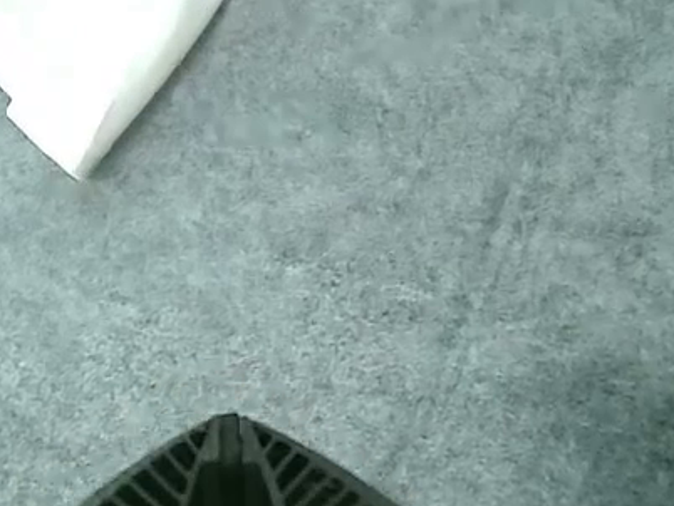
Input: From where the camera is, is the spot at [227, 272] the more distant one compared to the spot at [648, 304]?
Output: Yes.
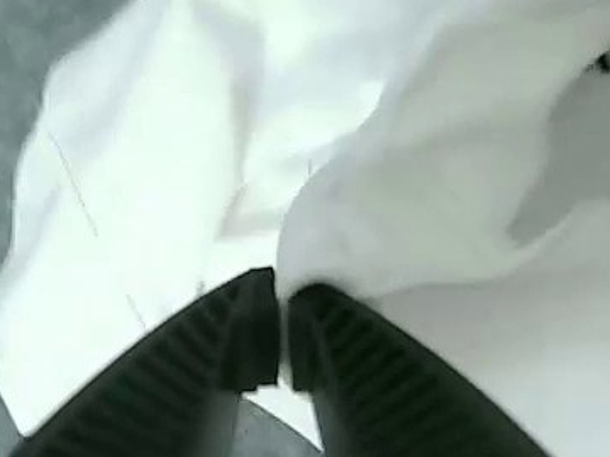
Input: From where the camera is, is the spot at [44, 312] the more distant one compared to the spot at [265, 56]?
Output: Yes.
